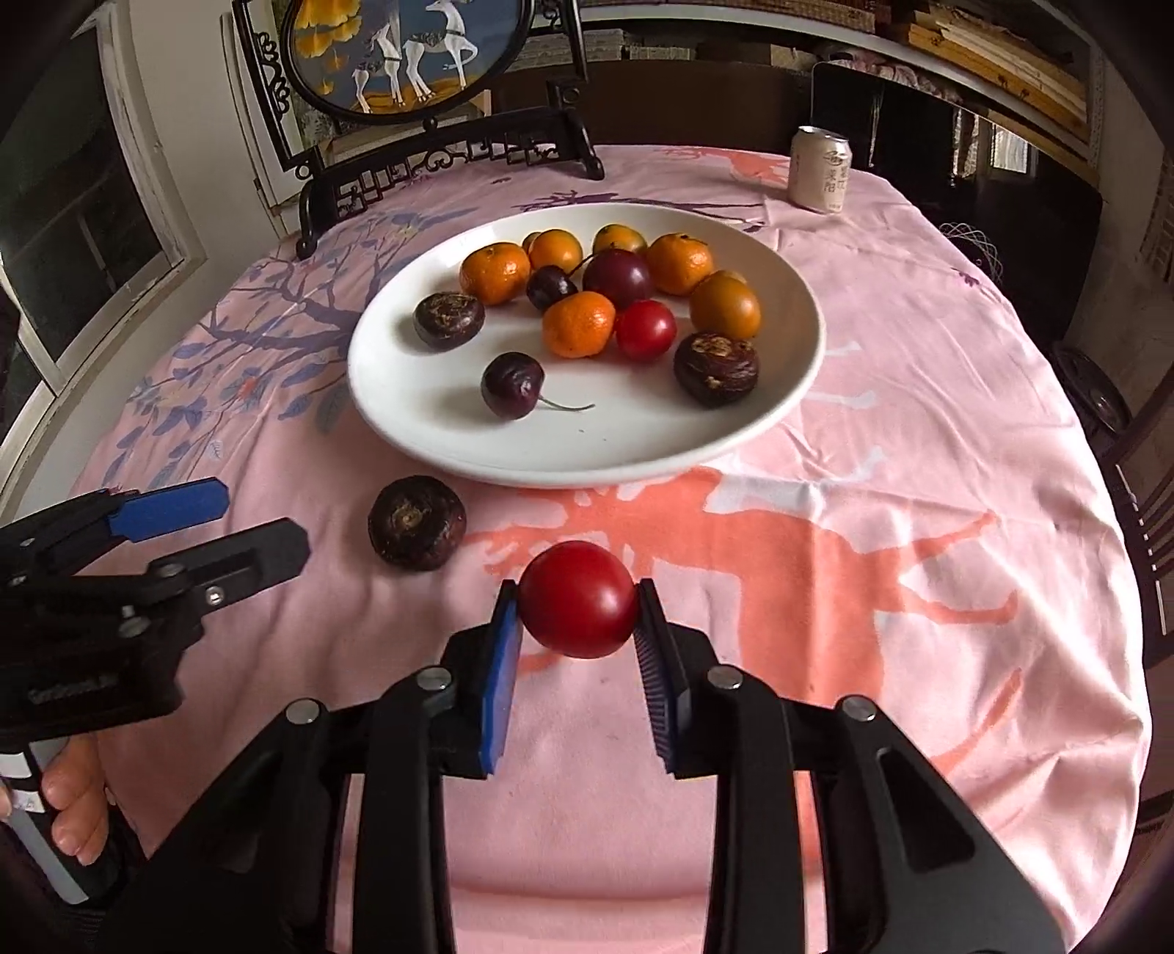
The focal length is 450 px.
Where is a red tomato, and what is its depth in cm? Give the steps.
Position in the image: (577, 594)
Opposite edges: (519, 599), (637, 599)
Size in pixels = 637 - 519 = 118 px
Real size ≈ 3.0 cm
Depth = focal length * real size / size in pixels = 450 * 3.0 / 118 = 11.4 cm
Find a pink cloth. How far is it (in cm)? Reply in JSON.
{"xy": [915, 544], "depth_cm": 15.1}
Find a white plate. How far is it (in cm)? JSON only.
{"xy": [646, 428], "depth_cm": 19.7}
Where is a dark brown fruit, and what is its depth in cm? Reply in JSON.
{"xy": [417, 521], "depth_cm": 16.6}
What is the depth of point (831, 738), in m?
0.062
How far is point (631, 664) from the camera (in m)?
0.145
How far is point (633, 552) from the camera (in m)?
0.170
